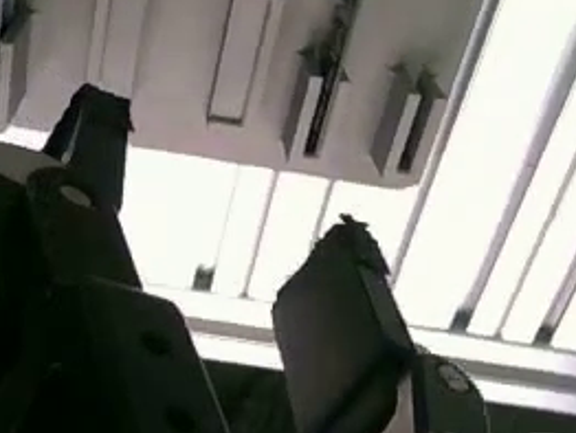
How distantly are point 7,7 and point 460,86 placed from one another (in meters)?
0.173

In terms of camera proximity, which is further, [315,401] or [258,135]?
[258,135]

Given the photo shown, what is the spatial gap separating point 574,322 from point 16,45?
27.4cm

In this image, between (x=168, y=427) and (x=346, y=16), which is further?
(x=346, y=16)

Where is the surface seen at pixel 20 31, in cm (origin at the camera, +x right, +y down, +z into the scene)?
(-9.2, -6.4, 29.5)

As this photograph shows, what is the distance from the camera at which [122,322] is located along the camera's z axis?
86mm

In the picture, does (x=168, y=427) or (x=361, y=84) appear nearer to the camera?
(x=168, y=427)

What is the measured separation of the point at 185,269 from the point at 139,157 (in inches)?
2.27

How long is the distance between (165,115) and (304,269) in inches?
7.63

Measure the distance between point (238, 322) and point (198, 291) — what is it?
0.079 ft

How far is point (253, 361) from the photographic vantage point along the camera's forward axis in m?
0.408

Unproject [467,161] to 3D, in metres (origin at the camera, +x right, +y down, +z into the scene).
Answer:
(0.071, -0.022, 0.369)

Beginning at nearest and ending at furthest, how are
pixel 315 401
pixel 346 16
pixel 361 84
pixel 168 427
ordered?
pixel 168 427
pixel 315 401
pixel 346 16
pixel 361 84

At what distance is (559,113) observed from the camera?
36.2 centimetres

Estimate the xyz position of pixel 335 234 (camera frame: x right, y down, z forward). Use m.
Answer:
(0.008, 0.003, 0.153)

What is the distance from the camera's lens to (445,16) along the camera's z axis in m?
0.331

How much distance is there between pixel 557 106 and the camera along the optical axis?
0.361 metres

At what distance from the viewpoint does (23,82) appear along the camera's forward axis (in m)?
0.316

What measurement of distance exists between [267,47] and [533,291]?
0.171 meters

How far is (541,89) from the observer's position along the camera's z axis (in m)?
0.356

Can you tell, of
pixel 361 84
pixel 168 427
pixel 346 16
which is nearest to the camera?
pixel 168 427

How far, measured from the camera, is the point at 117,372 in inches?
3.13

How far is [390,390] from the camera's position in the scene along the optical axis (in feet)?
0.409
